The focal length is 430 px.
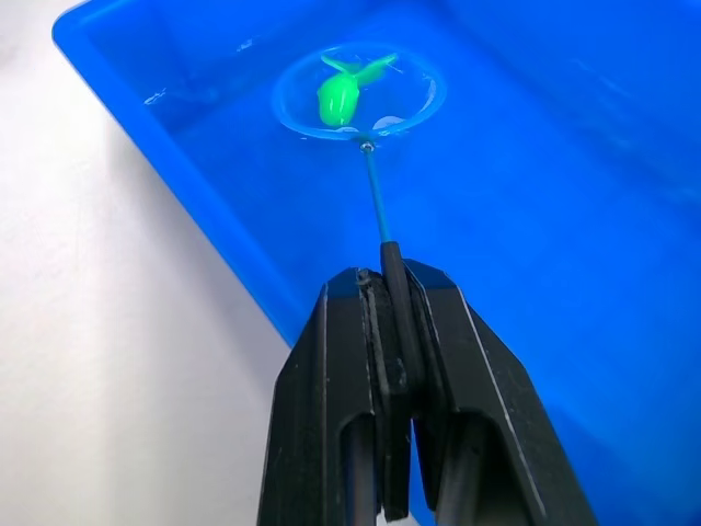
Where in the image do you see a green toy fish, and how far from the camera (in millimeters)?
(338,98), 175 millimeters

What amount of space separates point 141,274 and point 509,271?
16.1 centimetres

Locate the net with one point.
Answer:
(359, 93)

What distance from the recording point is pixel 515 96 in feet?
0.699

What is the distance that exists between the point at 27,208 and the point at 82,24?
3.86 inches

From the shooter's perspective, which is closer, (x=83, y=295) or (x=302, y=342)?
(x=302, y=342)

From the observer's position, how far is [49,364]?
0.177m

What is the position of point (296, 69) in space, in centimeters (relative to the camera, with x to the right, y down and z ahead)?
(-2.5, -8.7, 19.5)

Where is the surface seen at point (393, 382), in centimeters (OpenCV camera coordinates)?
(0.6, 1.8, 6.2)

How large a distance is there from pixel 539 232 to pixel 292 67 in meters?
0.135

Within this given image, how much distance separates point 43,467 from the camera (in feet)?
0.529

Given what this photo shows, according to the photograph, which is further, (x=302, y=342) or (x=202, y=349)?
(x=202, y=349)

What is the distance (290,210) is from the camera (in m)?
0.192

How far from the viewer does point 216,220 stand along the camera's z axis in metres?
0.120

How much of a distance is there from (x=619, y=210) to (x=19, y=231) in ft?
0.921

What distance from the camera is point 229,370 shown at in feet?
0.564

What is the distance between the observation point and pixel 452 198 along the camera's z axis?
193 millimetres

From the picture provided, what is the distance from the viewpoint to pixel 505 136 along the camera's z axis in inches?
8.07

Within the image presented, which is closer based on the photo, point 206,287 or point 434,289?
point 434,289
